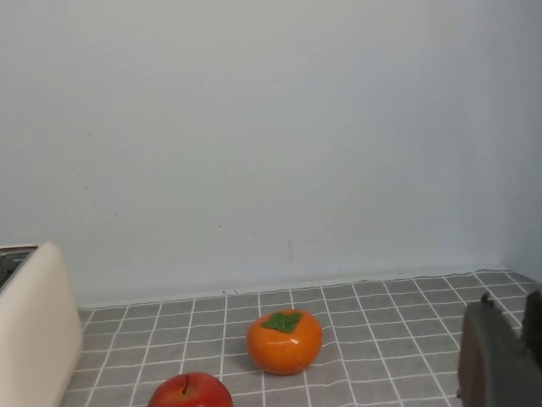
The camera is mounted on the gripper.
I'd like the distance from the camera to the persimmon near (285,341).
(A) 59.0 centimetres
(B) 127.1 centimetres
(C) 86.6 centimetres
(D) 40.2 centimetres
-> (A)
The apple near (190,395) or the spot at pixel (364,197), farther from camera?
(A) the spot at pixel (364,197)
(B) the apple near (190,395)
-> (A)
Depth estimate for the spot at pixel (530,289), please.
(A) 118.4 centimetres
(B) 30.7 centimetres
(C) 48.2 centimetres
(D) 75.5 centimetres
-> (D)
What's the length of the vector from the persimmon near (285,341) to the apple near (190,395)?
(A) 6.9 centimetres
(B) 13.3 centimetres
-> (B)
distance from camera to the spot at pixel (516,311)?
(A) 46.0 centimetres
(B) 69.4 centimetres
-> (B)
